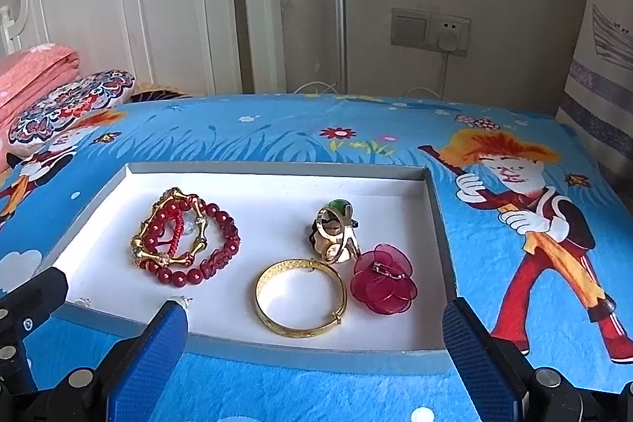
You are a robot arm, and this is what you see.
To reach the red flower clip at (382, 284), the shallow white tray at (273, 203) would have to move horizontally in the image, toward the right.
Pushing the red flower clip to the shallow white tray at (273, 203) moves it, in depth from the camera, farther
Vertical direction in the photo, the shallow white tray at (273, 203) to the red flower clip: down.
